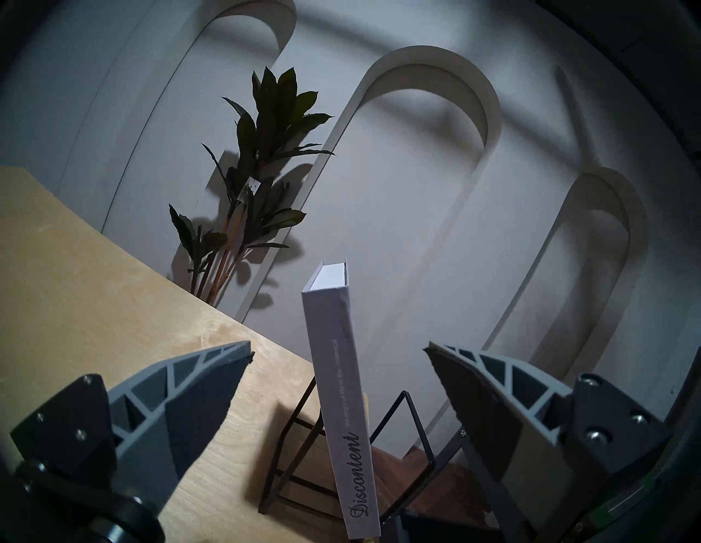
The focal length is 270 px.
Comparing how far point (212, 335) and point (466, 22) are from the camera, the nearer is point (212, 335).
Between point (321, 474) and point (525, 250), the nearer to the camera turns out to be point (321, 474).
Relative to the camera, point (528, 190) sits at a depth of 1.33 m.
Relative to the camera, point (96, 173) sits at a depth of 1.47 m.
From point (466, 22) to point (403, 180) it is 1.02 m.
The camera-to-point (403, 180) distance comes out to 1.54 m.
